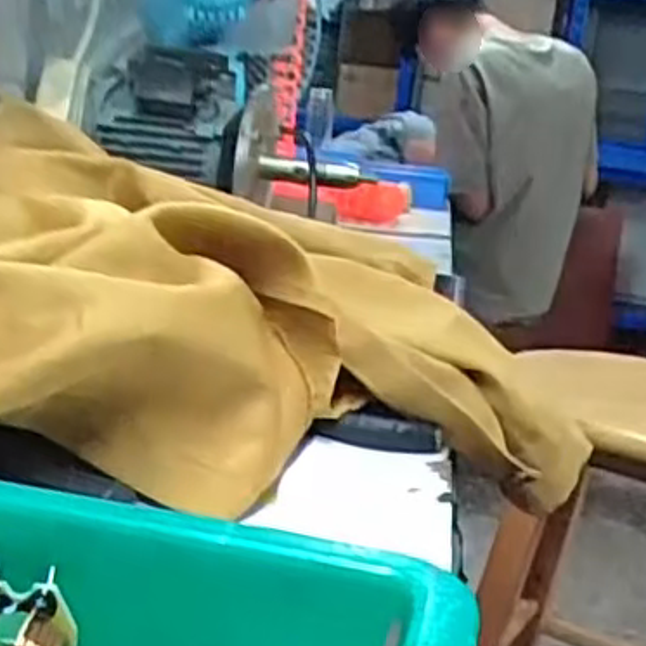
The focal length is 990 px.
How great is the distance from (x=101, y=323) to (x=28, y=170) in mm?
224

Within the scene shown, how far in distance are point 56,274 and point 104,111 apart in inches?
16.05

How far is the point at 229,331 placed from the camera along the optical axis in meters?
0.43

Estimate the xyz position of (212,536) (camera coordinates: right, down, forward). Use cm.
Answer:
(-2.6, 5.0, 23.1)

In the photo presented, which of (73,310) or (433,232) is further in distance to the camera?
(433,232)

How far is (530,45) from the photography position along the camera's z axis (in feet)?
6.86

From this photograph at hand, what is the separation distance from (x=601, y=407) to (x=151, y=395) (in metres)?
0.47

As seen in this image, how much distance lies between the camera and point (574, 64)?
7.828ft

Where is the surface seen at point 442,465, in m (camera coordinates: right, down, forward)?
(0.062, 0.074, 0.515)

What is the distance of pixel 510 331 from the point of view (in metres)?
2.39

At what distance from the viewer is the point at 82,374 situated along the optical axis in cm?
39.4

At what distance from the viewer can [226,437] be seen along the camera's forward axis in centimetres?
43.8

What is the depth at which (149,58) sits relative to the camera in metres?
0.76

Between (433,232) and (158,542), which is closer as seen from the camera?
(158,542)

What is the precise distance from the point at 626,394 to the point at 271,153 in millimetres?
366

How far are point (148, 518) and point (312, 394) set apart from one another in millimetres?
289

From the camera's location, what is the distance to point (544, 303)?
8.598 feet

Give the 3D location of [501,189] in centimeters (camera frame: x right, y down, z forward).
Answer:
(40.8, -30.5, 227.7)

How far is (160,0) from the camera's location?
3.163 ft

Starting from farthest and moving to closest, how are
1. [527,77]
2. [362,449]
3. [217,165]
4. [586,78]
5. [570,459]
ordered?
[586,78] > [527,77] > [217,165] > [570,459] > [362,449]

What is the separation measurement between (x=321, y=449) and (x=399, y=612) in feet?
1.03

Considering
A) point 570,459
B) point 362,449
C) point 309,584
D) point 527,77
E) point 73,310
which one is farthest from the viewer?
point 527,77

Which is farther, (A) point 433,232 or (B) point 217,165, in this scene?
(A) point 433,232
